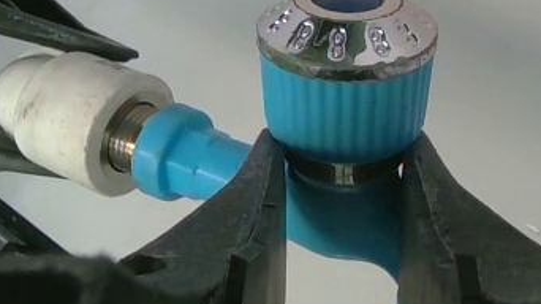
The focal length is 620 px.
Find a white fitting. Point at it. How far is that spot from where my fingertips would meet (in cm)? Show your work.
Where the fingertips would meet: pixel (346, 144), depth: about 14.9 cm
White fitting: pixel (56, 105), depth: about 17.0 cm
Forward = object depth - fingertip depth = 17.0 - 14.9 = 2.1 cm
Right of the fingertips: about -8.1 cm
Down from the fingertips: about -0.8 cm
Straight-line distance = sqrt(forward^2 + right^2 + down^2) = sqrt(2.1^2 + (-8.1)^2 + (-0.8)^2) = 8.4 cm
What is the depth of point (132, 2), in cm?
55.2
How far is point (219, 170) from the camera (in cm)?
16.0
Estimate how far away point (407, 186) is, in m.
0.11
